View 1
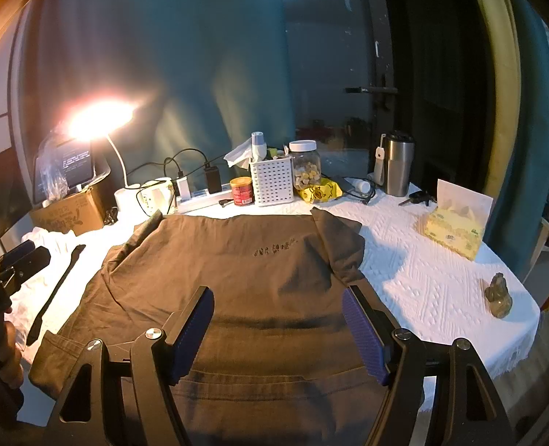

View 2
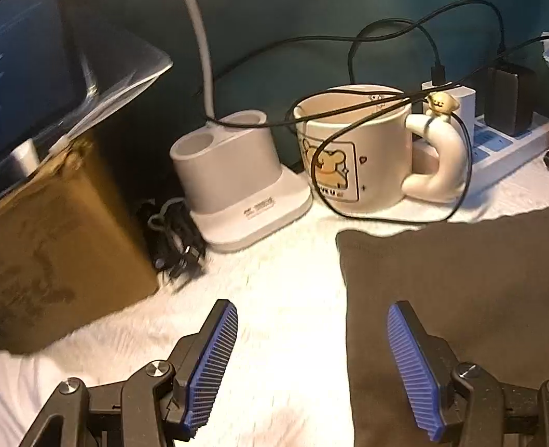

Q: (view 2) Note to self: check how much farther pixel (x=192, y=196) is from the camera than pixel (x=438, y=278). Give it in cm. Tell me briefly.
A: Pixel (x=192, y=196) sits 11.5 centimetres further back.
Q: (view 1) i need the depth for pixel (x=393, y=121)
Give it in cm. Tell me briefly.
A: Depth: 62.9 centimetres.
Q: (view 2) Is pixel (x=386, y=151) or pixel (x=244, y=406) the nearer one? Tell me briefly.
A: Pixel (x=244, y=406), by the look of it.
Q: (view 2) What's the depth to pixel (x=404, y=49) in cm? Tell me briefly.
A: Close to 24.1 centimetres.
